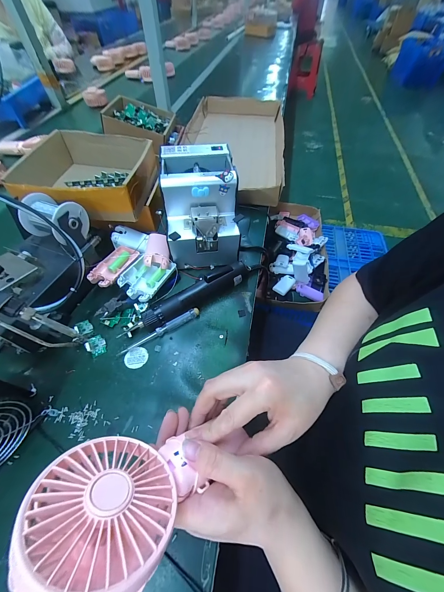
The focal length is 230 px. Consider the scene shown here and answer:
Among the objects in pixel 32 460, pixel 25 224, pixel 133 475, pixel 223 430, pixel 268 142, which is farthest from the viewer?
pixel 268 142

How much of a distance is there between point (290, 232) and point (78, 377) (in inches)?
33.70

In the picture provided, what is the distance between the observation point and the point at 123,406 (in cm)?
31.2

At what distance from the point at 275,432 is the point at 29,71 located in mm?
1346

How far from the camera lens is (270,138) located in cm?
83.1

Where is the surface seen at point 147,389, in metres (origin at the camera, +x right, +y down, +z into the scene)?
(-0.105, 0.131, 0.323)

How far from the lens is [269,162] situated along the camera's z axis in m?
0.962

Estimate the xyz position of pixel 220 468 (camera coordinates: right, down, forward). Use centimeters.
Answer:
(-0.1, 13.7, 18.2)

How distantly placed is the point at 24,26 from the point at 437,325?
121.1cm

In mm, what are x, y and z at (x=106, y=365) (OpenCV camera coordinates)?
(-172, 103, 341)

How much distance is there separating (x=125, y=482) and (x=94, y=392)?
20.5 cm

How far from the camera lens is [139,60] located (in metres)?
1.251

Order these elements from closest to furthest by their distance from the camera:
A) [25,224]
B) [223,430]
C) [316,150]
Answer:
1. [223,430]
2. [25,224]
3. [316,150]

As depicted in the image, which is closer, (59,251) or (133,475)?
(133,475)

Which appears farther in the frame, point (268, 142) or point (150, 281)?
point (268, 142)

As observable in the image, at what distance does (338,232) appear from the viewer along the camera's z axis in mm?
987

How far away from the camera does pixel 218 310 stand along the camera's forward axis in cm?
39.8

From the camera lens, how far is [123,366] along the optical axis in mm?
340

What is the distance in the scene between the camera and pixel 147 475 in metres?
0.163

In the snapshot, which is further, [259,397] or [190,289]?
[190,289]

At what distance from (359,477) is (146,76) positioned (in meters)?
1.473

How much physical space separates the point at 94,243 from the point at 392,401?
46.3cm

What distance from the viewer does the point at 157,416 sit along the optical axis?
30.7cm
